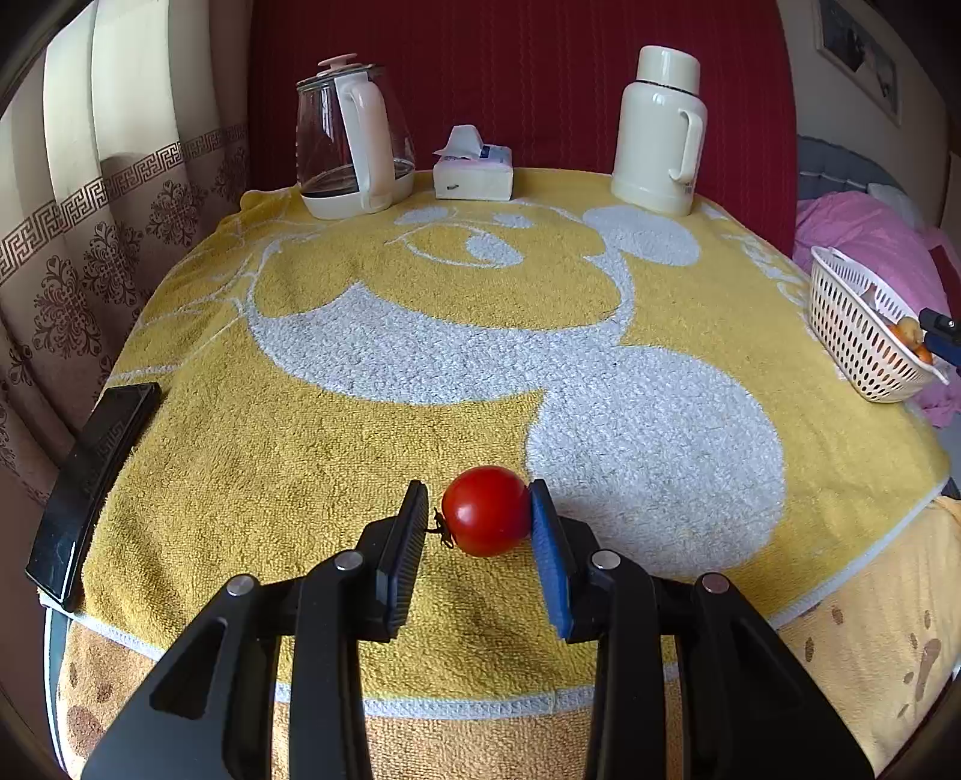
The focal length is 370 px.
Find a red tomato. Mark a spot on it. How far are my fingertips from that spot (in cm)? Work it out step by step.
Where the fingertips would meet: pixel (476, 492), depth: about 13.1 cm
Red tomato: pixel (485, 504), depth: about 10.4 cm
Ahead = object depth - fingertip depth = 10.4 - 13.1 = -2.7 cm
Right of the fingertips: about 0.3 cm
Down from the fingertips: about -0.3 cm
Distance = sqrt(ahead^2 + right^2 + down^2) = sqrt((-2.7)^2 + 0.3^2 + (-0.3)^2) = 2.7 cm
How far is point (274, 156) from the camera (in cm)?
76.5
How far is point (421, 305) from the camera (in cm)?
24.2
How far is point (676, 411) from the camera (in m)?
0.176
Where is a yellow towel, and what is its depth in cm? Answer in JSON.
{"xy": [572, 336], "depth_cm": 21.8}
